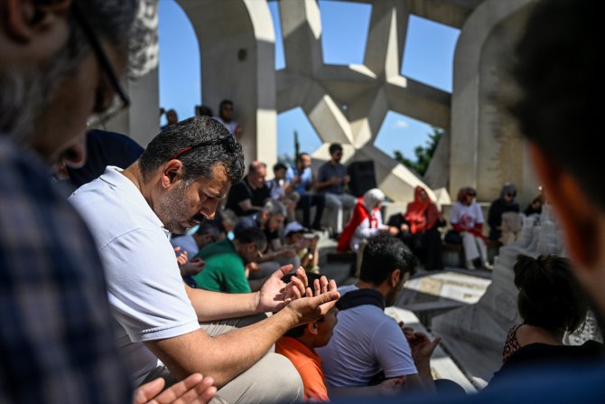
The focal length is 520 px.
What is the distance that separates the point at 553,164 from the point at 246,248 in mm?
3818

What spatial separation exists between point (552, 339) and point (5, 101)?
225 cm

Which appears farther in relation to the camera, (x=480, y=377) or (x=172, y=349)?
(x=480, y=377)

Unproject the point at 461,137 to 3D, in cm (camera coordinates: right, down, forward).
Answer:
(388, -156, 1265)

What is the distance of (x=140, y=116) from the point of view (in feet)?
18.1

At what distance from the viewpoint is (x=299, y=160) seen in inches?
325

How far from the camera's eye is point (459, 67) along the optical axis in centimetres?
1252

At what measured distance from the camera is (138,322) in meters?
1.47

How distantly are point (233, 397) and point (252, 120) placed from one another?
6.78 meters

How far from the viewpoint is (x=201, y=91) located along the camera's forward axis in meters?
8.80

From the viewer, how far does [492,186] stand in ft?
40.7

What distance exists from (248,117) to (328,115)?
4.90 m

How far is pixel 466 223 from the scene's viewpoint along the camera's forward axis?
8734mm

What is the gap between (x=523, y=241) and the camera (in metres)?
5.68

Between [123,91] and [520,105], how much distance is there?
550 millimetres

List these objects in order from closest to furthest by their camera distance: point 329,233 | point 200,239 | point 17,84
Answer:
point 17,84
point 200,239
point 329,233

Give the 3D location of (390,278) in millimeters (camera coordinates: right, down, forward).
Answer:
(499, 435, 2945)

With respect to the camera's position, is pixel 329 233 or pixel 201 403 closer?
pixel 201 403

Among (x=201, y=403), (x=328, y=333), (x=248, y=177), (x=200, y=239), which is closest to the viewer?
(x=201, y=403)

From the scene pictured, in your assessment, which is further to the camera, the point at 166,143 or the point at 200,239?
the point at 200,239

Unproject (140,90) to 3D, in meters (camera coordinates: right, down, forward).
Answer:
(-1.71, -1.17, 5.48)

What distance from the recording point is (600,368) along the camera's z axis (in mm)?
484

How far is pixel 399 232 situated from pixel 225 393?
6.96 m
